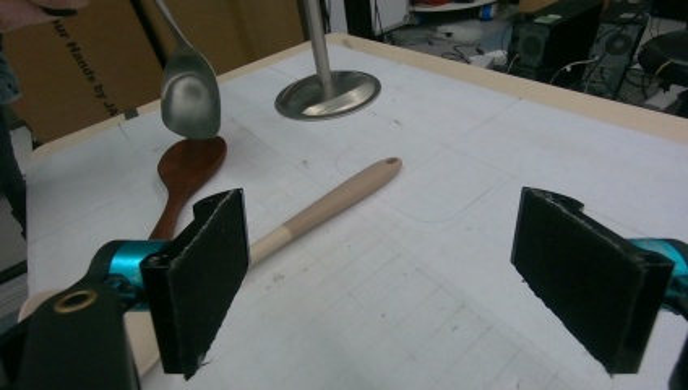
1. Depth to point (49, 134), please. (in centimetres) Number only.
156.1
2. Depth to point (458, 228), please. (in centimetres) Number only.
27.3
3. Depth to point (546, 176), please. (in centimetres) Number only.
30.2
